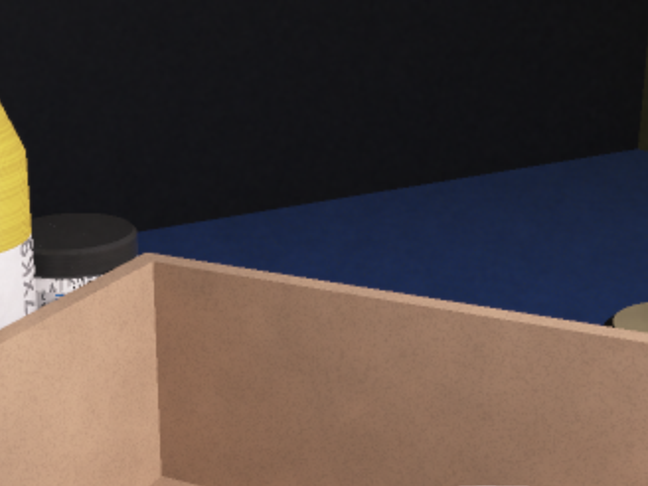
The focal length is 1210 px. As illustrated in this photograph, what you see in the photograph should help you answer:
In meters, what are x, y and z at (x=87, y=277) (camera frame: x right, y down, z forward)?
(-0.115, 0.017, 0.583)

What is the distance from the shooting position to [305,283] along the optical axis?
1.826 feet

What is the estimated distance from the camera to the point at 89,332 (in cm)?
54.3

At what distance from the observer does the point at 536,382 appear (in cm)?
51.9

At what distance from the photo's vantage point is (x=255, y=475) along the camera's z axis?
0.59 m

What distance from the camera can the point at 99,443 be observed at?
56.3 centimetres

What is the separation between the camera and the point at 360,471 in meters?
0.57

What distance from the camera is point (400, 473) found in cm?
56.0

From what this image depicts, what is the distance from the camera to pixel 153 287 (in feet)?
1.93

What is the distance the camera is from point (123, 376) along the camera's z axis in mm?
574
